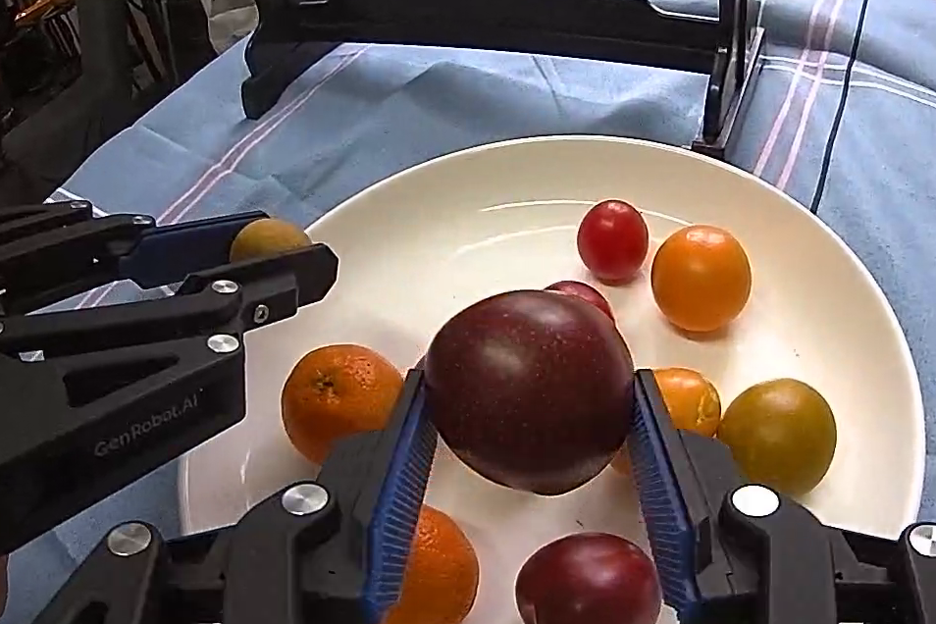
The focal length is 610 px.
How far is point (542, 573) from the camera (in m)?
0.138
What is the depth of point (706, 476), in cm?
8.4
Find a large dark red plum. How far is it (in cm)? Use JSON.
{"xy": [529, 388], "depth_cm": 10.0}
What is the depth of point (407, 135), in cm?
35.6
